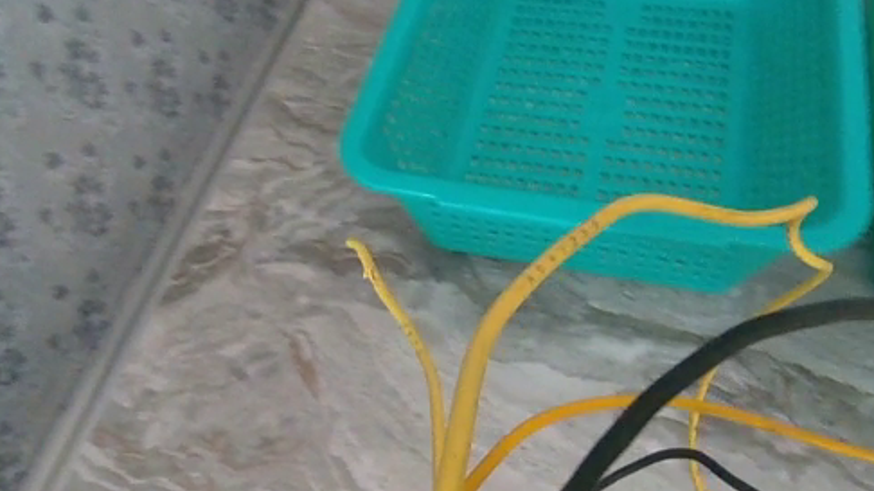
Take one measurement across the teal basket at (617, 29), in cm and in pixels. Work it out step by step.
Actual size ≈ 26.5 cm
Edge pixels: (376, 60), (864, 60)
Size in the image = 864 − 376 = 488 px
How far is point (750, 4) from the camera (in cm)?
53.8
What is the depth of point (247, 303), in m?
0.459
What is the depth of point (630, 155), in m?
0.484
